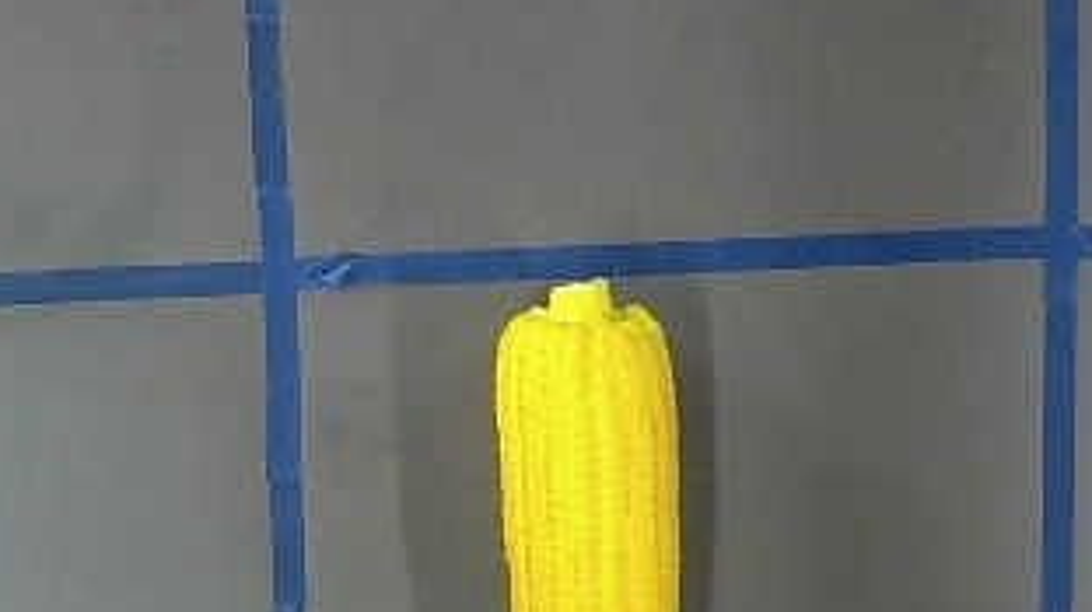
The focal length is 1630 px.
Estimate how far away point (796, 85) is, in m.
0.481
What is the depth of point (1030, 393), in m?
0.494
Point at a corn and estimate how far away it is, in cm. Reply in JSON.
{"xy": [593, 589], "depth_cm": 45.4}
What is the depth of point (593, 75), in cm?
48.0
